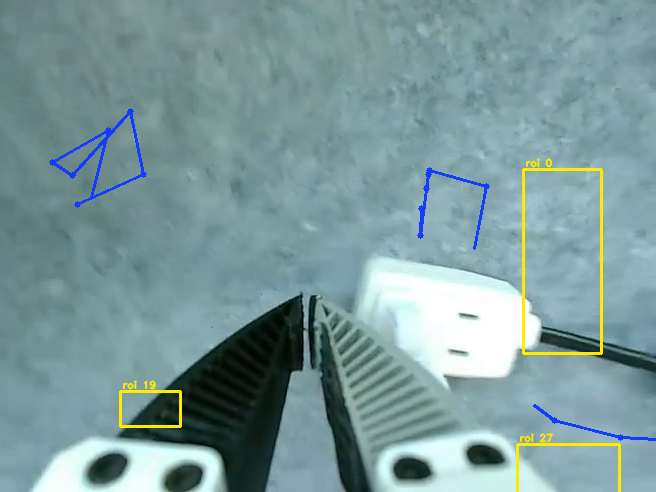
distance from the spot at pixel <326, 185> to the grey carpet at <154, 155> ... 58 mm
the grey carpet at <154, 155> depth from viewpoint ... 155 mm
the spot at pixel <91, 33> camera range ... 149 mm
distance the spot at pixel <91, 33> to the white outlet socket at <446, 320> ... 143 mm
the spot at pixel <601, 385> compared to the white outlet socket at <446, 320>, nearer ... The white outlet socket at <446, 320>
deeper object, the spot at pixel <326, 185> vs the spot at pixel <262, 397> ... The spot at pixel <326, 185>
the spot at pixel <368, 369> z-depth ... 99 mm
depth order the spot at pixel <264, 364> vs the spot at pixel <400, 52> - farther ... The spot at pixel <400, 52>
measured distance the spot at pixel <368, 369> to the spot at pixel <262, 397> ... 23 mm
